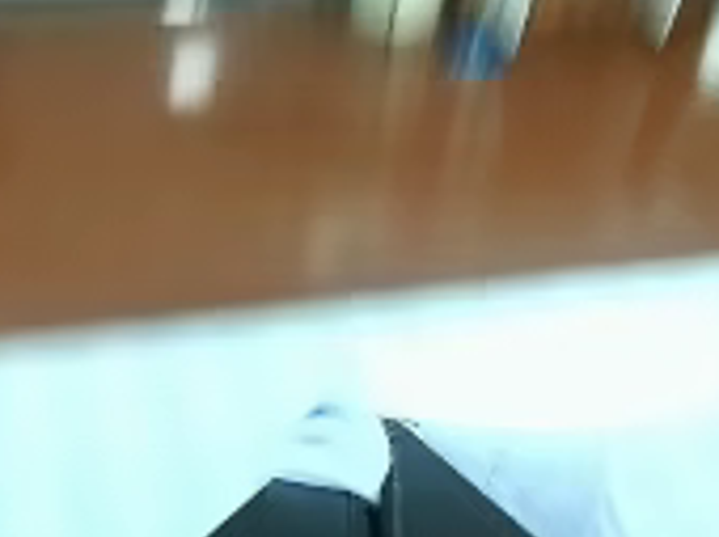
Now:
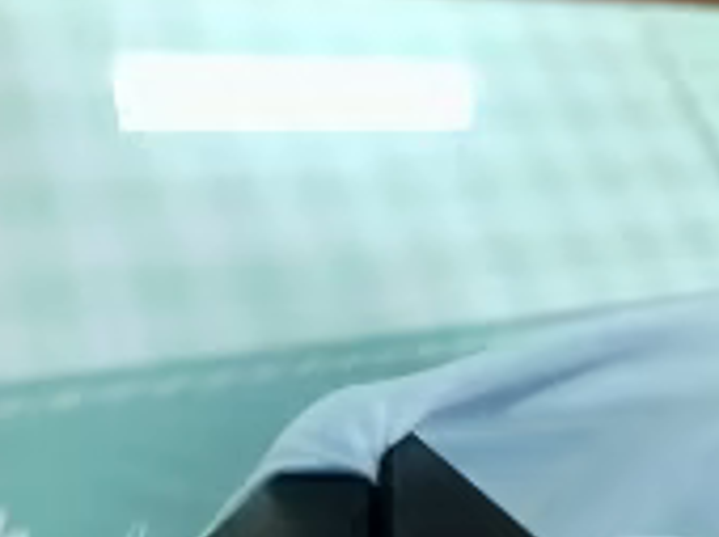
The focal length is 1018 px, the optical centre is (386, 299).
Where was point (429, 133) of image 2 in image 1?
[654, 403]
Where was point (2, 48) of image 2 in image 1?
[264, 389]
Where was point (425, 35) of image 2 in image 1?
[636, 313]
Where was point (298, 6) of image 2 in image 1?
[513, 308]
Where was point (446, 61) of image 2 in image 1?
[660, 332]
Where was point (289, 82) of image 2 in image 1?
[513, 377]
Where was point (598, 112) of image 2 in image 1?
out of view
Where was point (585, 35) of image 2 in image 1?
out of view
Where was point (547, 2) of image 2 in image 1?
out of view
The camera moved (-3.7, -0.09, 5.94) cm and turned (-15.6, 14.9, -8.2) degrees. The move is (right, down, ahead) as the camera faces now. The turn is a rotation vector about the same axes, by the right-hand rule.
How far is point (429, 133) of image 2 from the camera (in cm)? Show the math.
Same point in image 1: (654, 403)
Lens distortion: small
Without the rotation = (654, 403) rotated by (15.6, -14.9, 8.2) degrees = (386, 142)
Disparity in x = 386 - 429 = -43 px
Pixels from centre = 386 - 386 = 0 px
Depth = (focal length * move right - pixels from centre * move ahead) / disparity = (1018 * (-3.7) - 0 * 5.94) / (-43) = (-3766.6 - 0) / (-43) = -3766.6 / (-43) = 87.6 cm
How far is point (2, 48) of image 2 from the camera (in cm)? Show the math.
Same point in image 1: (264, 389)
Lens distortion: small
Without the rotation = (264, 389) rotated by (15.6, -14.9, 8.2) degrees = (-17, 65)
Disparity in x = -17 - 2 = -19 px
Pixels from centre = -17 - 386 = -403 px
Depth = (focal length * move right - pixels from centre * move ahead) / disparity = (1018 * (-3.7) - (-403) * 5.94) / (-19) = (-3766.6 - (-2393.82)) / (-19) = -1372.78 / (-19) = 72.3 cm
